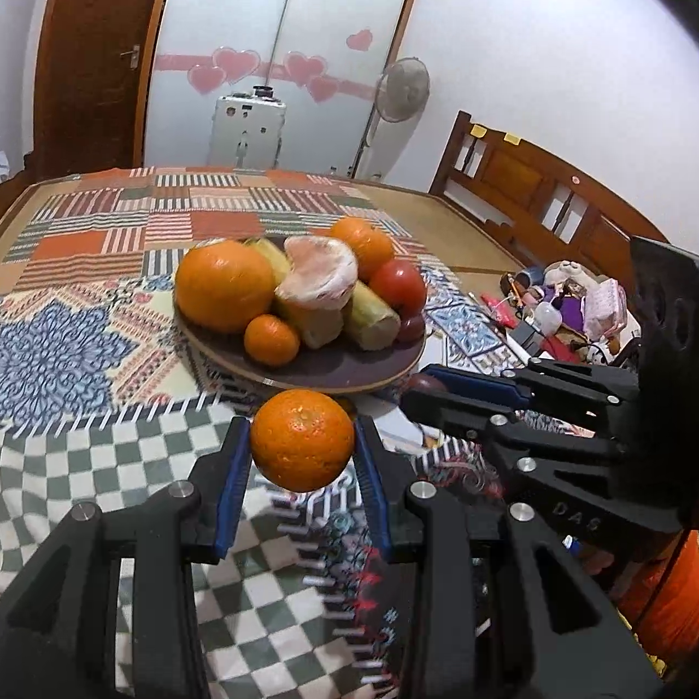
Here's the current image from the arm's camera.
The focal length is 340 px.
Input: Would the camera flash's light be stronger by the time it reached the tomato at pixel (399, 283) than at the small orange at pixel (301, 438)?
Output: no
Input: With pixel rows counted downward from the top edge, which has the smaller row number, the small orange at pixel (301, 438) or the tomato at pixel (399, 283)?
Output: the tomato
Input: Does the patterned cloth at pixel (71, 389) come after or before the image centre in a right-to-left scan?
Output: after
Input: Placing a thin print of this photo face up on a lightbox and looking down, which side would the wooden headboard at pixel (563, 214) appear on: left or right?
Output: right
